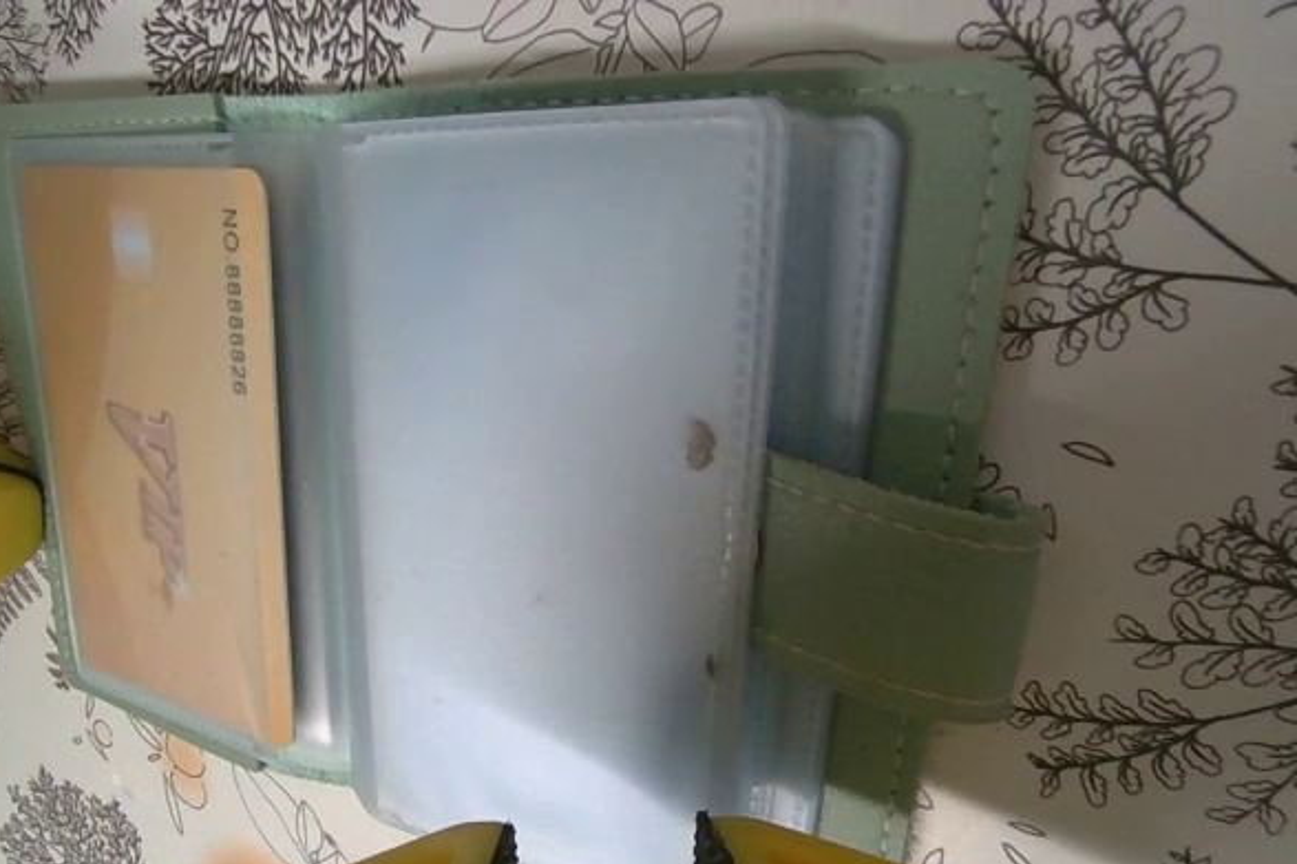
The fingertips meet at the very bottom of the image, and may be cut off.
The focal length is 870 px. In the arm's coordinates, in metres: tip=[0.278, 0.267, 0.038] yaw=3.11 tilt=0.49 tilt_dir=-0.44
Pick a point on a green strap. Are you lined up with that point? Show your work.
Green strap: pixel (891, 595)
Where the gripper would land: (661, 787)
Error right in the picture ~ 0.025 m
Error up in the picture ~ 0.029 m
Picture right, in the arm's axes = (cos(yaw), sin(yaw)) = (cos(3.11), sin(3.11)) = (-1.000, 0.032)
Picture up, in the arm's axes = (-sin(yaw), cos(yaw)) = (-0.032, -1.000)
Move = error right * picture right + error up * picture up = 0.025 * (-1.000, 0.032) + 0.029 * (-0.032, -1.000) = (-0.026, -0.028) m
Target = tip + move = (0.278, 0.267) + (-0.026, -0.028) = (0.252, 0.239) m
Distance to move = sqrt((-0.026)**2 + (-0.028)**2) = 0.038 m
Lined up (within 0.02 m)? 0.038 >= 0.02, so no
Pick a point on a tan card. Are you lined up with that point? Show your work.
Tan card: pixel (151, 259)
Where the gripper would land: (661, 787)
Error right in the picture ~ -0.080 m
Error up in the picture ~ 0.067 m
Picture right, in the arm's axes = (cos(yaw), sin(yaw)) = (cos(3.11), sin(3.11)) = (-1.000, 0.032)
Picture up, in the arm's axes = (-sin(yaw), cos(yaw)) = (-0.032, -1.000)
Move = error right * picture right + error up * picture up = -0.080 * (-1.000, 0.032) + 0.067 * (-0.032, -1.000) = (0.078, -0.070) m
Target = tip + move = (0.278, 0.267) + (0.078, -0.070) = (0.356, 0.197) m
Distance to move = sqrt(0.078**2 + (-0.070)**2) = 0.105 m
Lined up (within 0.02 m)? 0.105 >= 0.02, so no
